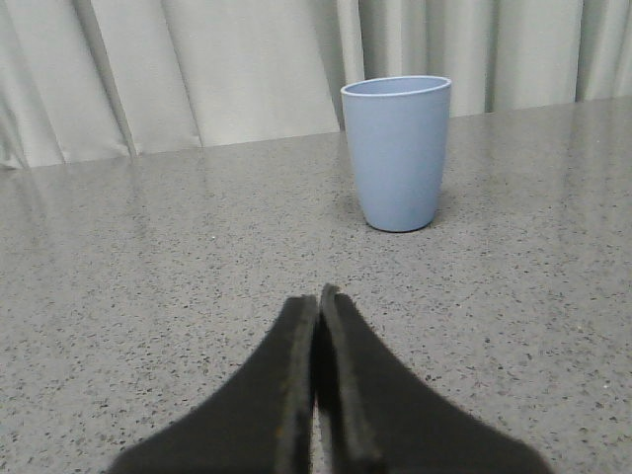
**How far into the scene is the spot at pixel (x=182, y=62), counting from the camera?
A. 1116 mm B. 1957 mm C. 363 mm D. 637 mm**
D

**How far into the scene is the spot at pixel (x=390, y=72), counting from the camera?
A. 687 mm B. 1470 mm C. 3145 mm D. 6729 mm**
A

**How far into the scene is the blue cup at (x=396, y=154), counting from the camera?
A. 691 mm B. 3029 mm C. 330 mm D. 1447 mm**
C

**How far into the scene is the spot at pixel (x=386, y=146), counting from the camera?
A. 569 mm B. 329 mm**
B

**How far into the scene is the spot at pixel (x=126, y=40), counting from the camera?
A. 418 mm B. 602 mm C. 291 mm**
B

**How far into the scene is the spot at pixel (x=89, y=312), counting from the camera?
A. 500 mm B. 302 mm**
B

